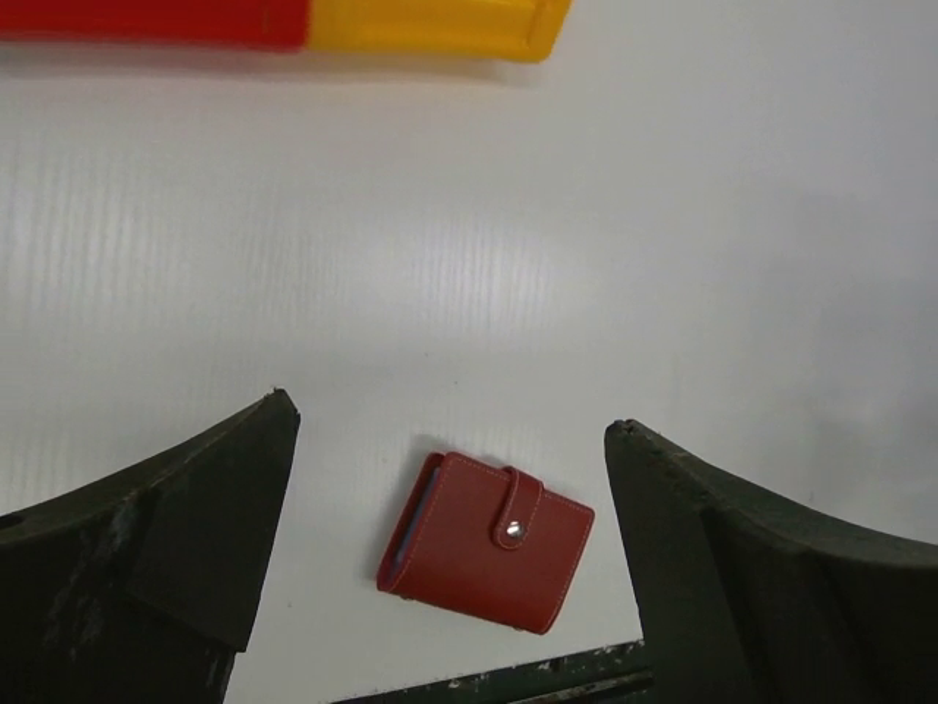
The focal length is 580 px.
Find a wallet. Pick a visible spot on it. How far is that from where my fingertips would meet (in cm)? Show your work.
Where the fingertips would meet: at (448, 431), depth ≈ 14.9 cm
Wallet: at (487, 546), depth ≈ 29.6 cm
Forward = object depth − fingertip depth = 29.6 − 14.9 = 14.7 cm
Right of the fingertips ≈ 1.4 cm
Down from the fingertips ≈ 7.8 cm
Straight-line distance = √(forward² + right² + down²) = √(14.7² + 1.4² + 7.8²) = 16.7 cm
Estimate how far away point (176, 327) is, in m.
0.244
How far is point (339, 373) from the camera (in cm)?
27.6
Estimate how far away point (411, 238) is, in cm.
28.8
